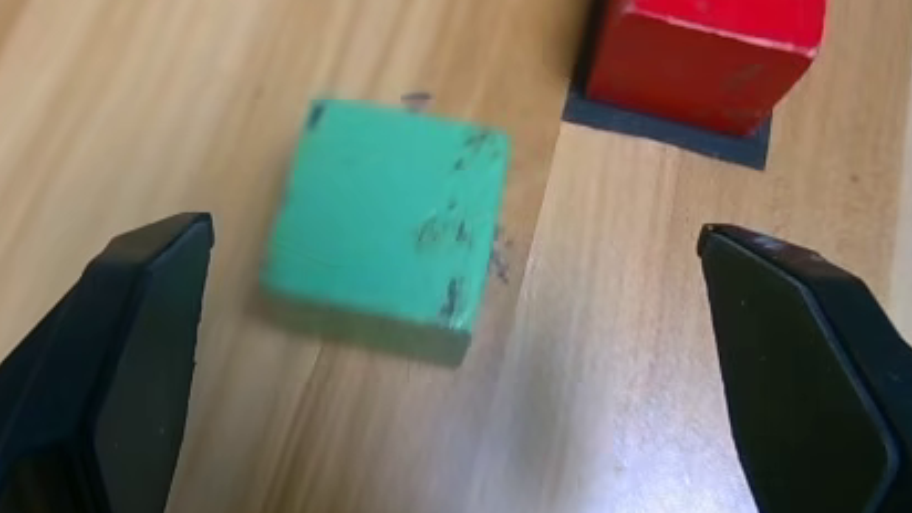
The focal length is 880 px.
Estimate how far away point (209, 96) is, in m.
0.205
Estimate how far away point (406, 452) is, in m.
0.178
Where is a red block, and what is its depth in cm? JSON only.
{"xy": [713, 29], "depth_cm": 17.0}
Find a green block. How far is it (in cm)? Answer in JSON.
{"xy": [388, 222], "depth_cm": 15.5}
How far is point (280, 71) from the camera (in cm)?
20.7
